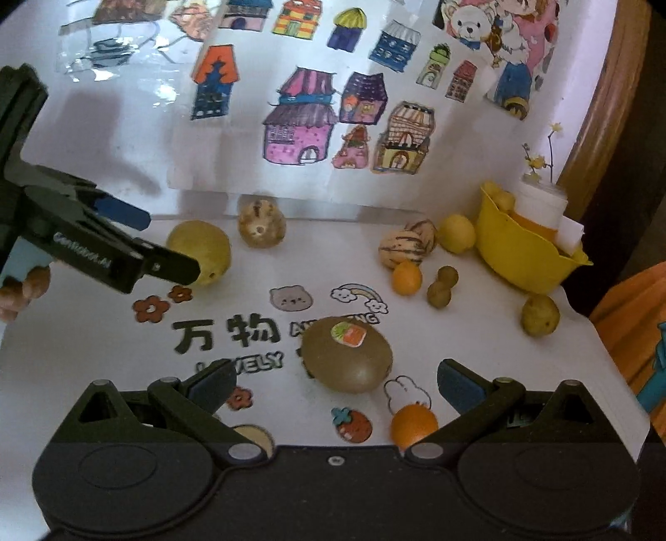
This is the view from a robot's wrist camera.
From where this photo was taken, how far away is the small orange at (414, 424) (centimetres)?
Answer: about 18.7 centimetres
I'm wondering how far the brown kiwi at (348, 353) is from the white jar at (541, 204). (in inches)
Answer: about 14.2 inches
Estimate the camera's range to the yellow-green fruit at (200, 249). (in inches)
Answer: about 8.9 inches
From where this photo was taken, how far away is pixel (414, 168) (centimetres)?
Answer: about 39.5 centimetres
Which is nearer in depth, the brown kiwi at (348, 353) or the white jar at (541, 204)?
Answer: the brown kiwi
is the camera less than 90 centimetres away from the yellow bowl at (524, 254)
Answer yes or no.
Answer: yes
